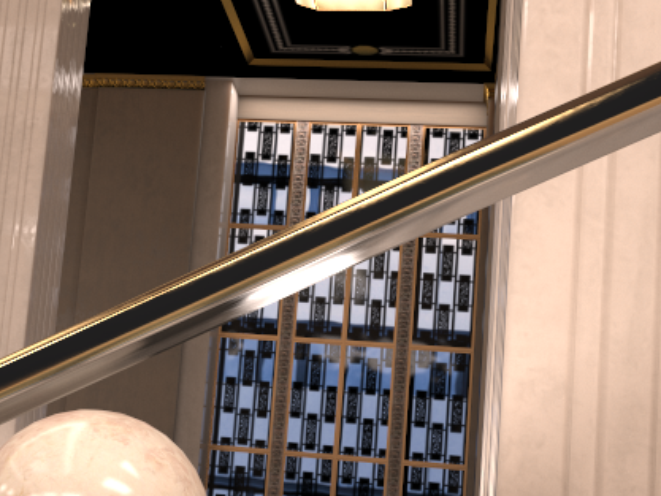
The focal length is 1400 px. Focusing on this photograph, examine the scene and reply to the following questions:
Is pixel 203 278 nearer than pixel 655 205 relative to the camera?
Yes

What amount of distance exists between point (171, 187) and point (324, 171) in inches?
73.9

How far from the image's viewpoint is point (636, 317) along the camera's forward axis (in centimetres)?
249

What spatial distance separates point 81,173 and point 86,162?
0.15m

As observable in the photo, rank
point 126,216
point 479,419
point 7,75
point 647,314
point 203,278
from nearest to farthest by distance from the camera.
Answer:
1. point 203,278
2. point 647,314
3. point 479,419
4. point 7,75
5. point 126,216

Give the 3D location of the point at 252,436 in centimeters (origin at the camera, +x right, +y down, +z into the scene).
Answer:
(-91, 221, 1633)

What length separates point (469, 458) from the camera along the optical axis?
1542 centimetres

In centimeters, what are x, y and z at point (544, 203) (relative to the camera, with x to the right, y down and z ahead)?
(38, -8, 254)

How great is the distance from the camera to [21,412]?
200 cm

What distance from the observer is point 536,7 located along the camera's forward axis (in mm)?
2620

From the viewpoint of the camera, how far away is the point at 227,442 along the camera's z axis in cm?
1634

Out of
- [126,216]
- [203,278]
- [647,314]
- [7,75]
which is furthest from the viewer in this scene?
[126,216]

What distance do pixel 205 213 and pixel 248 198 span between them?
0.78 meters

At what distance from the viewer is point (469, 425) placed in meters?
15.7

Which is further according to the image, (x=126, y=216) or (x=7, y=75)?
(x=126, y=216)

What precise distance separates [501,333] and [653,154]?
1.43 ft

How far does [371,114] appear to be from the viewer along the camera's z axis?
55.7 ft

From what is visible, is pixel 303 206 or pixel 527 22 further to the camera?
pixel 303 206

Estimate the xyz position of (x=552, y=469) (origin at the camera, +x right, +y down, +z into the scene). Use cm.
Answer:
(38, 38, 244)

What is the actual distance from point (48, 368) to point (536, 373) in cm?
96

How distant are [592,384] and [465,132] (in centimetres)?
1454

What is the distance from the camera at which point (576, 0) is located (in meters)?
2.61

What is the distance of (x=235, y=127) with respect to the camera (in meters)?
17.0
